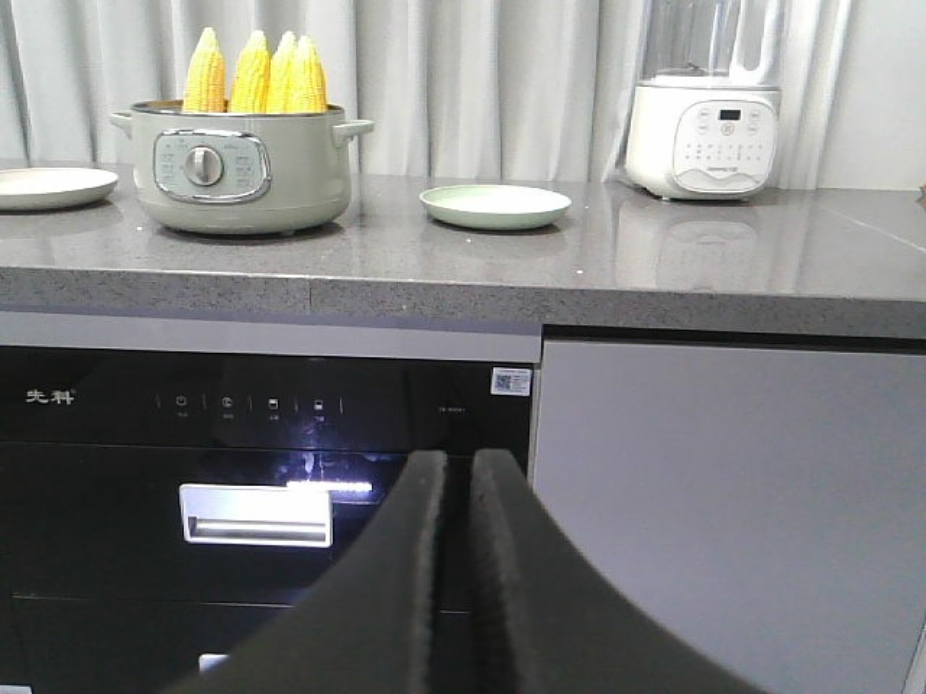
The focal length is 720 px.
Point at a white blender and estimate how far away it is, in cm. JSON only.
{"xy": [702, 136], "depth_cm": 105.2}
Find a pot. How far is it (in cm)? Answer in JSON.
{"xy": [213, 172], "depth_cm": 75.2}
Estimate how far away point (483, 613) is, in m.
0.083
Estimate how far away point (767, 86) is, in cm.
102.1
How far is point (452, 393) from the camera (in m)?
0.742
